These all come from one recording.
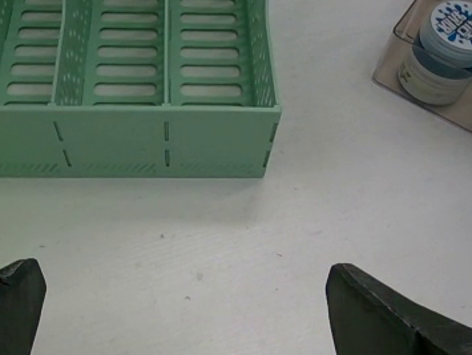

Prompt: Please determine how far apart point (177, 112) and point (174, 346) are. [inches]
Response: approx. 6.6 in

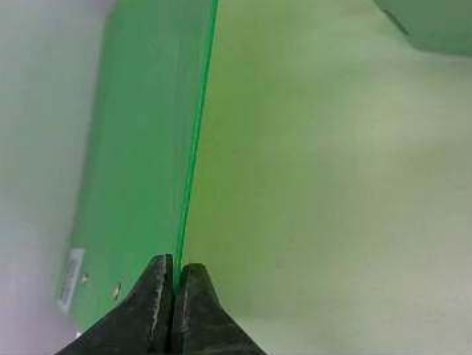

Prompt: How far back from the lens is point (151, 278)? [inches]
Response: approx. 4.8 in

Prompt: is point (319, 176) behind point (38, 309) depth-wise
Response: no

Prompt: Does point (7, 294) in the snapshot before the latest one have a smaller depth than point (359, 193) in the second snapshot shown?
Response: yes

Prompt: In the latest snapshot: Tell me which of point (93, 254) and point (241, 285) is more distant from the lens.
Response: point (93, 254)

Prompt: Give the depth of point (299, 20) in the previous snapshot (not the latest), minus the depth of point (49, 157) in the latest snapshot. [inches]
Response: 6.7 in

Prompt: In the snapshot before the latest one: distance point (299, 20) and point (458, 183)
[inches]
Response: approx. 9.0 in

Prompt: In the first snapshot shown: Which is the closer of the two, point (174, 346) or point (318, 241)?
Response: point (174, 346)

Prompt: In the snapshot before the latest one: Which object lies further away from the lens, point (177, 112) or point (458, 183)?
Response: point (458, 183)

